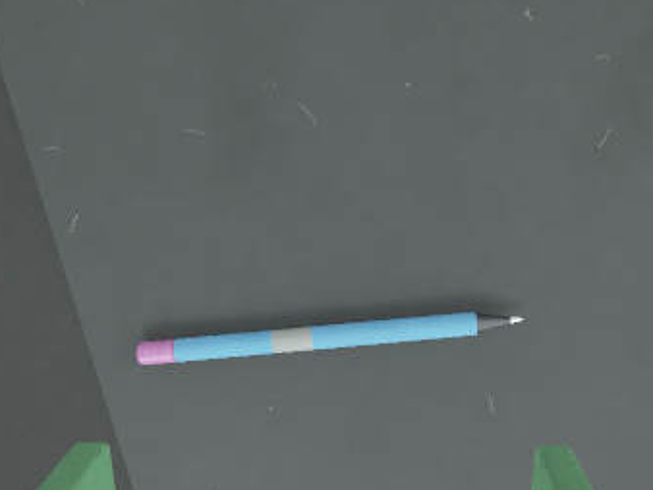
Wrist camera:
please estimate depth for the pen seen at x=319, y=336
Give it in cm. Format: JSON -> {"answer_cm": 19.7}
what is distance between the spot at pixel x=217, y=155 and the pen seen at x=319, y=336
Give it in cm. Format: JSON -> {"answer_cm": 6.6}
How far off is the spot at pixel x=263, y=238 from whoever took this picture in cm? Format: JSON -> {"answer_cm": 19.9}
